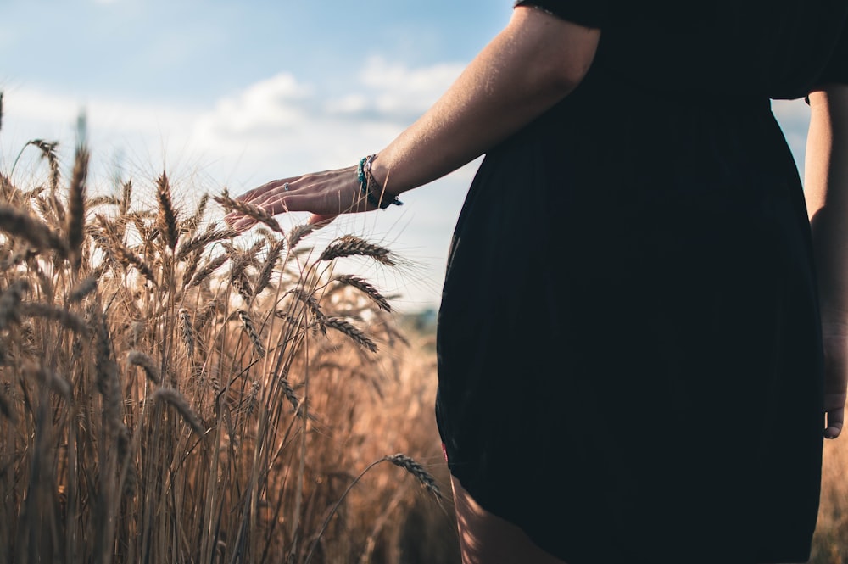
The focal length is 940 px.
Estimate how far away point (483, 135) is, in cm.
90.8
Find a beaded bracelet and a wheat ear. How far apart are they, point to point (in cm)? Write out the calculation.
Beaded bracelet: pixel (372, 182), depth ≈ 99.2 cm
Wheat ear: pixel (166, 212), depth ≈ 104.3 cm
Offset in the image plane ≈ 23.3 cm
Depth offset = 104.3 - 99.2 = 5.1 cm
Distance = √(offset in the image plane² + depth offset²) = √(23.3² + 5.1²) = 23.9 cm
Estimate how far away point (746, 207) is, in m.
0.887
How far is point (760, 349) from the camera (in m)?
0.905
